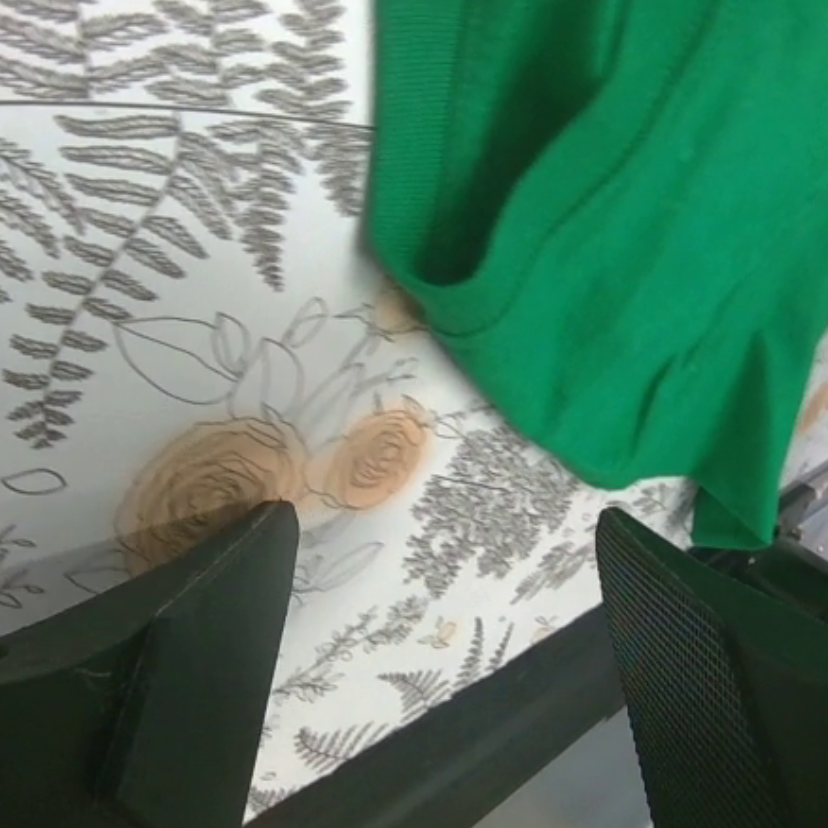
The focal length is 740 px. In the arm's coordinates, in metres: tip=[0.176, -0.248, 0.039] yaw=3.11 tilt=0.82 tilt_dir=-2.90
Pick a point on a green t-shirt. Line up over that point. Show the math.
Green t-shirt: pixel (643, 172)
Where the gripper would land: (349, 459)
Error right in the image ≈ 0.063 m
Error up in the image ≈ 0.054 m
Image right, in the arm's axes = (cos(yaw), sin(yaw)) = (cos(3.11), sin(3.11)) = (-1.000, 0.032)
Image up, in the arm's axes = (-sin(yaw), cos(yaw)) = (-0.032, -1.000)
Move = error right × image right + error up × image up = 0.063 × (-1.000, 0.032) + 0.054 × (-0.032, -1.000) = (-0.065, -0.052) m
Target = tip + move = (0.176, -0.248) + (-0.065, -0.052) = (0.111, -0.300) m
Distance to move = √((-0.065)² + (-0.052)²) = 0.083 m
Lined up before moving (within 0.02 m)? 0.083 ≥ 0.02, so no
